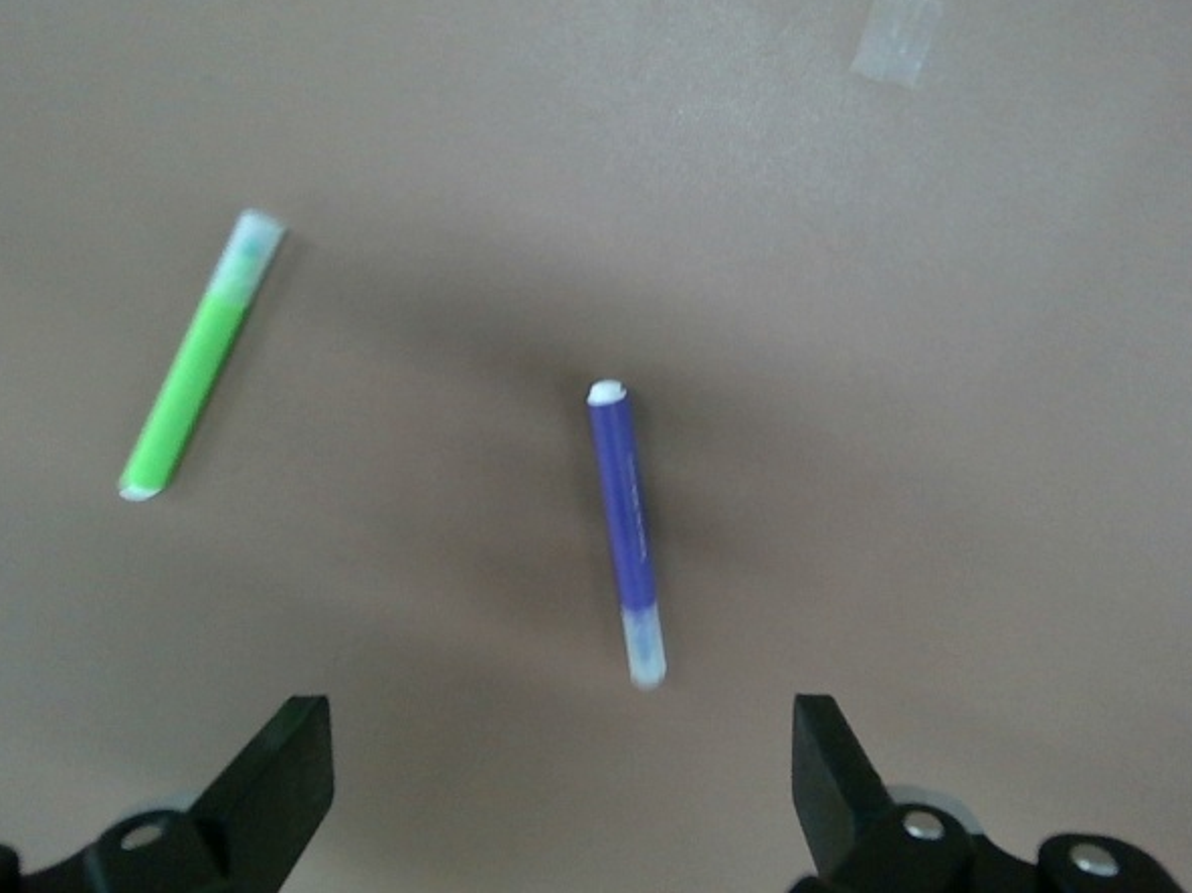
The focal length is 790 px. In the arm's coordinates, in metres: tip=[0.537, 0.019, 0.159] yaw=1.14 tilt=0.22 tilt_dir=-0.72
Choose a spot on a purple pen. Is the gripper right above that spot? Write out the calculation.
Purple pen: pixel (609, 399)
Going straight down, the gripper lands at: (610, 458)
Gap right in the picture ≈ 0.000 m
Gap up in the picture ≈ 0.024 m
Picture right, in the arm's axes = (cos(yaw), sin(yaw)) = (cos(1.14), sin(1.14)) = (0.418, 0.909)
Picture up, in the arm's axes = (-sin(yaw), cos(yaw)) = (-0.909, 0.418)
Move = gap right × picture right + gap up × picture up = 0.000 × (0.418, 0.909) + 0.024 × (-0.909, 0.418) = (-0.022, 0.010) m
Goal = tip + move = (0.537, 0.019) + (-0.022, 0.010) = (0.515, 0.029) m
Length of the move = √((-0.022)² + 0.010²) = 0.024 m
Lined up (within 0.02 m)? 0.024 ≥ 0.02, so no
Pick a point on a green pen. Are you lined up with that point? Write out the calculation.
Green pen: pixel (257, 235)
Going straight down, the gripper lands at: (610, 458)
Gap right in the picture ≈ -0.136 m
Gap up in the picture ≈ 0.088 m
Picture right, in the arm's axes = (cos(yaw), sin(yaw)) = (cos(1.14), sin(1.14)) = (0.418, 0.909)
Picture up, in the arm's axes = (-sin(yaw), cos(yaw)) = (-0.909, 0.418)
Move = gap right × picture right + gap up × picture up = -0.136 × (0.418, 0.909) + 0.088 × (-0.909, 0.418) = (-0.137, -0.087) m
Goal = tip + move = (0.537, 0.019) + (-0.137, -0.087) = (0.400, -0.068) m
Length of the move = √((-0.137)² + (-0.087)²) = 0.162 m
Lined up (within 0.02 m)? 0.162 ≥ 0.02, so no
